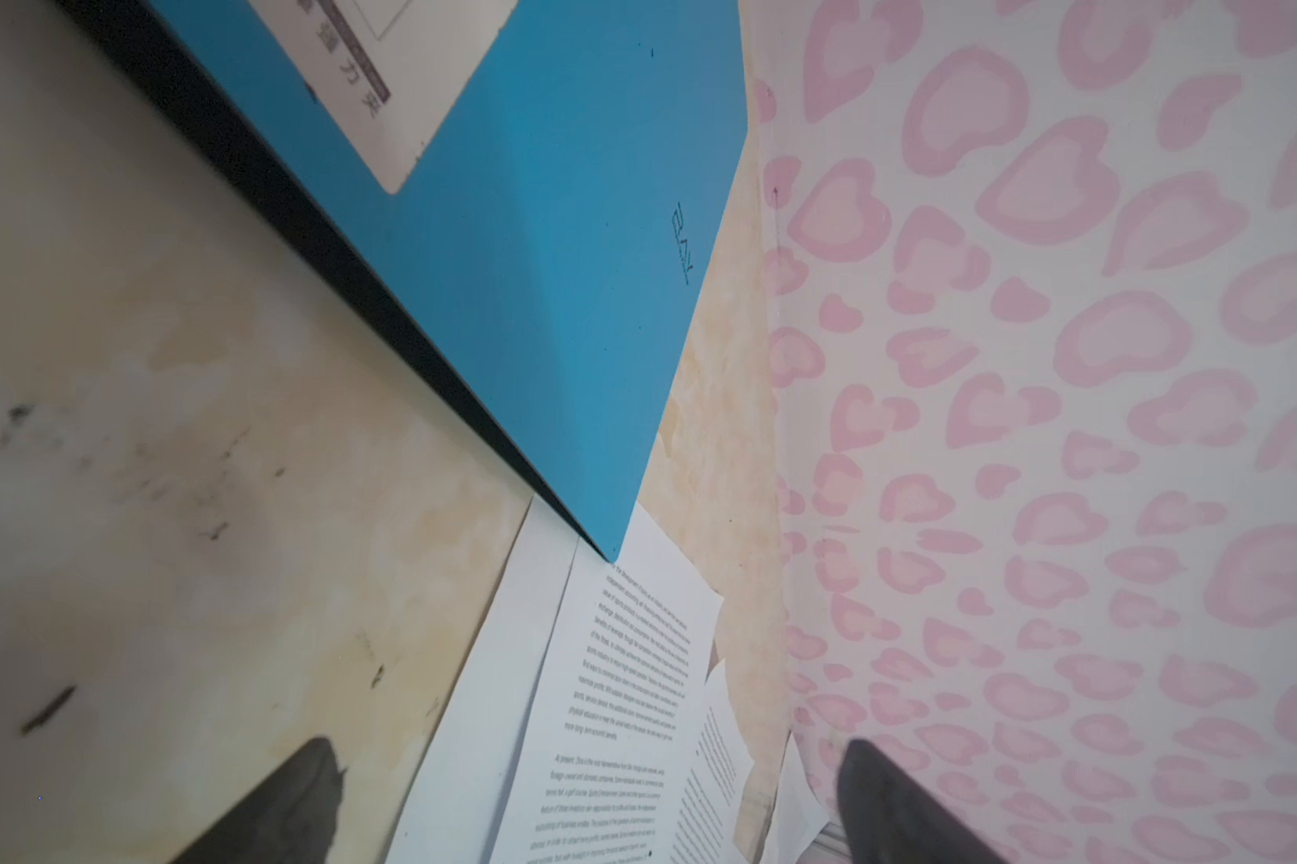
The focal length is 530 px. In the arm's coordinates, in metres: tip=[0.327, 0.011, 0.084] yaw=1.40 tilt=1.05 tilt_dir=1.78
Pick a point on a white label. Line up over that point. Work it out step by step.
White label: pixel (385, 56)
Going straight down, the gripper lands at: (324, 663)
Offset right in the image ~ 0.011 m
Offset up in the image ~ 0.131 m
Image right, in the arm's axes = (cos(yaw), sin(yaw)) = (cos(1.40), sin(1.40)) = (0.170, 0.985)
Image up, in the arm's axes = (-sin(yaw), cos(yaw)) = (-0.985, 0.170)
Move = offset right * image right + offset up * image up = 0.011 * (0.170, 0.985) + 0.131 * (-0.985, 0.170) = (-0.127, 0.033) m
New position = tip + move = (0.327, 0.011) + (-0.127, 0.033) = (0.200, 0.044) m
Distance to move = sqrt((-0.127)**2 + 0.033**2) = 0.131 m
Lined up before the move (within 0.02 m)? 0.131 >= 0.02, so no
